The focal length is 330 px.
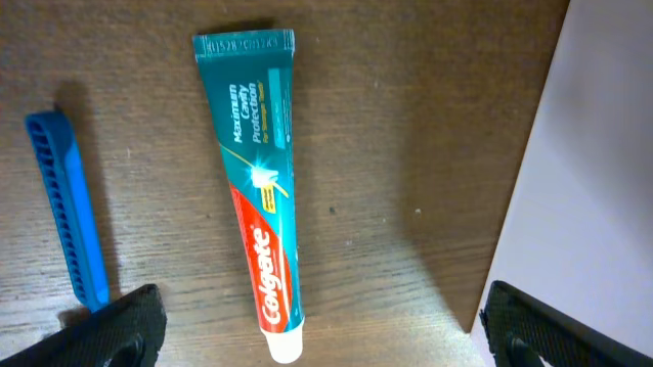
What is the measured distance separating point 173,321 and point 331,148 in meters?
0.118

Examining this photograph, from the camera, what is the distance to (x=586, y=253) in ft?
0.387

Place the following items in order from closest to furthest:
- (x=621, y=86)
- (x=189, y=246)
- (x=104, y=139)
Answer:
(x=621, y=86), (x=104, y=139), (x=189, y=246)

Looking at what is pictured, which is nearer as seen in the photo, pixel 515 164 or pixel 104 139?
pixel 104 139

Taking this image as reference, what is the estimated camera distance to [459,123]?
14.1 centimetres

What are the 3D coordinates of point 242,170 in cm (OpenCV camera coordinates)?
(-3.1, -0.5, 12.2)

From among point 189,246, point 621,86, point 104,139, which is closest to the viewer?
point 621,86

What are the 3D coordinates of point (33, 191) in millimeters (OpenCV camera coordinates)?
(-116, 3, 130)

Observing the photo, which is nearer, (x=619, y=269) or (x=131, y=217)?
(x=619, y=269)

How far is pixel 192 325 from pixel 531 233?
168 mm

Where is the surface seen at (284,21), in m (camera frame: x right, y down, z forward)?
(-0.015, -0.057, 0.117)

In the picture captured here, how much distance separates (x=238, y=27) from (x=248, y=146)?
4.2 cm

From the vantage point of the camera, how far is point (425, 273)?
17.3 centimetres

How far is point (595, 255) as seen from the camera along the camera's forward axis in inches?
4.51

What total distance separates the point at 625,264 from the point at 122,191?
0.182 meters

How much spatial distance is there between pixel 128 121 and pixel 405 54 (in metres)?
0.108

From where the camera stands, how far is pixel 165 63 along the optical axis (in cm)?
11.8

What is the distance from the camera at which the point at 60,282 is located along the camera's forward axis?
0.487ft

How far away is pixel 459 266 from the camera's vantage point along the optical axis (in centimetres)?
17.4

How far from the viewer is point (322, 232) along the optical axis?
0.508 feet

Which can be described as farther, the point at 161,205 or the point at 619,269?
the point at 161,205

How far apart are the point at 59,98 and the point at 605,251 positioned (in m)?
0.197

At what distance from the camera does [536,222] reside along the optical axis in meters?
0.144
